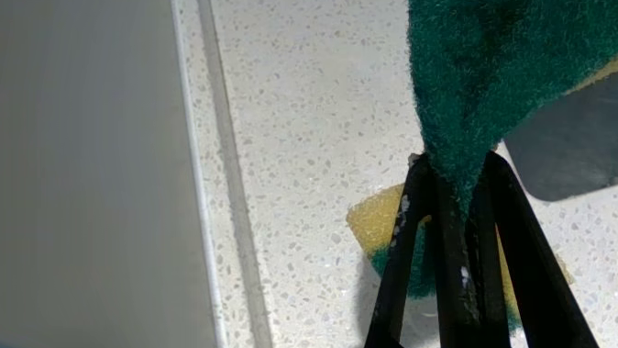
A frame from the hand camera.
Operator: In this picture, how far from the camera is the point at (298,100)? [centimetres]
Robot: about 39.7 cm
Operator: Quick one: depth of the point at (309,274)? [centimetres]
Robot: about 34.0 cm
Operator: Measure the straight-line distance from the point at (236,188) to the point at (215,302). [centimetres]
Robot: about 7.8 cm
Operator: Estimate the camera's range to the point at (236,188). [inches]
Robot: about 13.9 in
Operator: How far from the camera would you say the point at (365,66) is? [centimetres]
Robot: about 40.3 cm
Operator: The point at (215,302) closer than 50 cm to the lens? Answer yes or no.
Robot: yes
